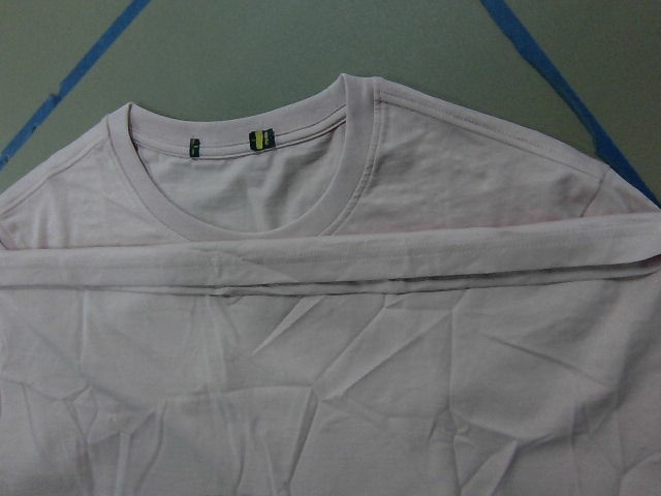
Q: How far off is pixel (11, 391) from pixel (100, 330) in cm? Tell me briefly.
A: Measured point to point, pixel (100, 330) and pixel (11, 391) are 11.2 centimeters apart.
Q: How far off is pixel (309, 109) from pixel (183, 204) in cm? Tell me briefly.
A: Measured point to point, pixel (183, 204) and pixel (309, 109) are 11.0 centimeters apart.
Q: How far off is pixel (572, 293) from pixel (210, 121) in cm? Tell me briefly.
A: Measured point to point, pixel (210, 121) and pixel (572, 293) are 24.6 centimeters apart.
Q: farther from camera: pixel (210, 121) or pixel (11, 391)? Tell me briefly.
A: Comparing pixel (210, 121) with pixel (11, 391), the object at greater depth is pixel (11, 391).
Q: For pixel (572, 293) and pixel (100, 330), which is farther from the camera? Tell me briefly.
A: Depth comparison of pixel (572, 293) and pixel (100, 330): the farther is pixel (100, 330).
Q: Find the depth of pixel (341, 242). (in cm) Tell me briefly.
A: Pixel (341, 242) has a depth from the camera of 29.9 centimeters.
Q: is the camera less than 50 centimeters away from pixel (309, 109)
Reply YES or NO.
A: YES
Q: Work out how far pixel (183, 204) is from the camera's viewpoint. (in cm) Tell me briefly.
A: Looking through the camera, pixel (183, 204) is about 32.9 centimeters away.
